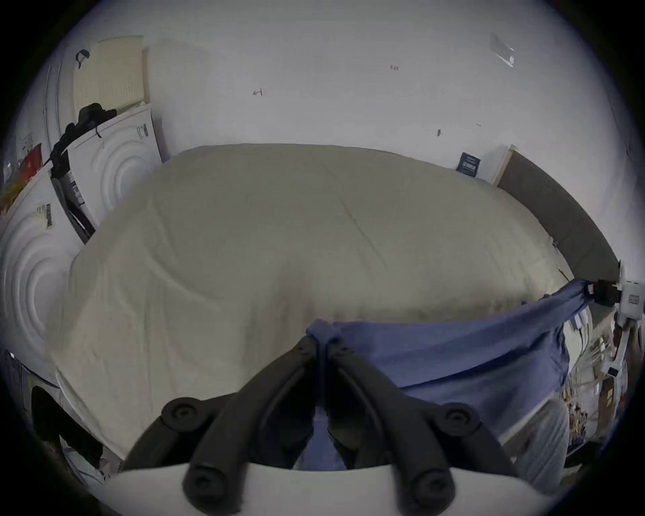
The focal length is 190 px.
**Question:** What's the depth of the spot at (x=279, y=134) in this frame? Reply in plain English.
**Answer:** The spot at (x=279, y=134) appears at a camera distance of 32.7 in.

**Question:** What's the depth of the spot at (x=468, y=269) in this frame? Reply in plain English.
**Answer:** As far as I can tell, the spot at (x=468, y=269) is 13.2 in from the camera.

**Question:** Which object has the greater depth, the spot at (x=292, y=344) or the spot at (x=366, y=203)? Reply in plain English.
**Answer:** Of the spot at (x=292, y=344) and the spot at (x=366, y=203), the one sitting further away is the spot at (x=366, y=203).

